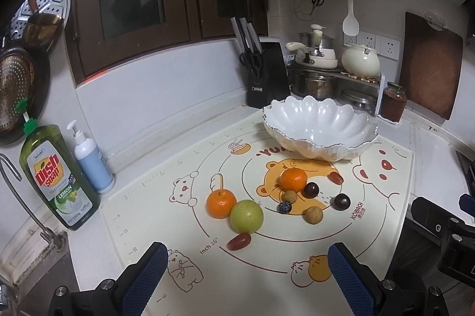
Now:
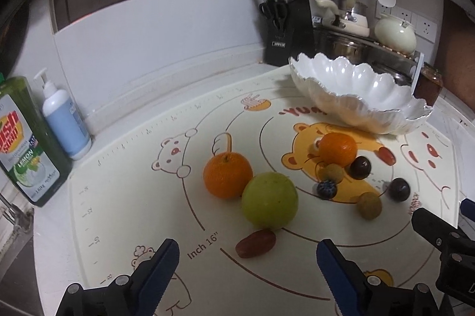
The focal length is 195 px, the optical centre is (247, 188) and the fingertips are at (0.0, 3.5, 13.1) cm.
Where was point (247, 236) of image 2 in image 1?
[233, 238]
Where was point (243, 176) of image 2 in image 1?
[230, 203]
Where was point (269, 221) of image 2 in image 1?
[245, 228]
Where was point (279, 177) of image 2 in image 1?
[251, 202]
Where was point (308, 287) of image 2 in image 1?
[273, 266]
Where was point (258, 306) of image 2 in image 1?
[242, 277]
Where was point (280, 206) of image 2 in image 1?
[251, 220]
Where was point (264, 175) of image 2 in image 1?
[242, 202]
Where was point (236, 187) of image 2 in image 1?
[227, 211]
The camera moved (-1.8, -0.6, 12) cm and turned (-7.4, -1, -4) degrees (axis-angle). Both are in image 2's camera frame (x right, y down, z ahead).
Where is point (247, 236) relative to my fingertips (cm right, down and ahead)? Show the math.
In image 1: (233, 238)
Lens distortion: small
Corrected for the turn = (233, 238) rotated by (7.4, 1, 4) degrees = (234, 211)
Shift in y = 211 - 236 = -25 px
Pixels from centre = 211 - 188 = 23 px
Depth = (focal length × move down - pixels from centre × move ahead) / shift = (195 × (-0.6) - 23 × 12) / (-25) = (-117 - 276) / (-25) = -393 / (-25) = 15.7 cm
Right of the camera = (x - centre x) × depth / focal length = (247 - 247) × 15.7 / 195 = 0.0 cm
Down from the camera = (y - centre y) × depth / focal length = (236 - 188) × 15.7 / 195 = 3.9 cm
Offset = (right, down, depth) - fingertips = (0.0, 3.9, 15.7) - (0.0, 3.5, 13.1) = (0.0, 0.4, 2.6) cm
Is that point where the fingertips would close? no
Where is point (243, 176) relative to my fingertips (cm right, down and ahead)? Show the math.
In image 1: (230, 203)
Lens distortion: small
Corrected for the turn = (230, 203) rotated by (7.4, 1, 4) degrees = (233, 177)
Shift in x = 233 - 243 = -10 px
Pixels from centre = 233 - 247 = -14 px
Depth = (focal length × move right - pixels from centre × move ahead) / shift = (195 × (-1.8) - (-14) × 12) / (-10) = (-351 - (-168)) / (-10) = -183 / (-10) = 18.3 cm
Right of the camera = (x - centre x) × depth / focal length = (243 - 247) × 18.3 / 195 = -0.4 cm
Down from the camera = (y - centre y) × depth / focal length = (176 - 188) × 18.3 / 195 = -1.1 cm
Offset = (right, down, depth) - fingertips = (-0.4, -1.1, 18.3) - (0.0, 3.5, 13.1) = (-0.4, -4.6, 5.2) cm
Is that point where the fingertips would close? no
